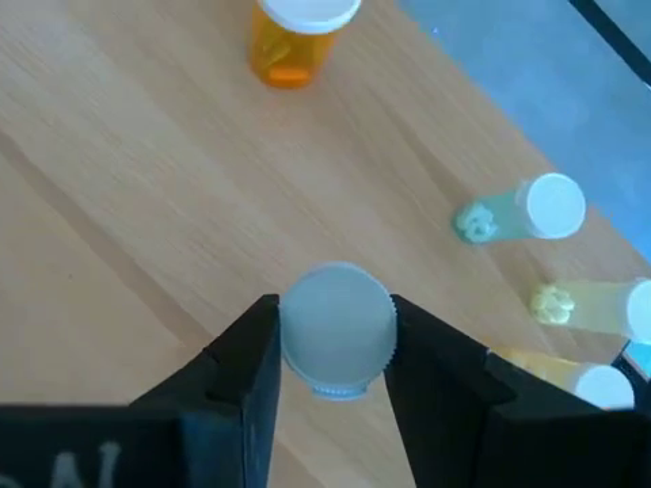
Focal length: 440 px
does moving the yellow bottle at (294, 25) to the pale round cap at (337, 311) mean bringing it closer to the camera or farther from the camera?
closer

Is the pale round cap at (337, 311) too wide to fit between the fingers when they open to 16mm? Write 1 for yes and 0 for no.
1

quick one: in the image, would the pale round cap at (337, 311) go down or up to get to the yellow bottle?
up

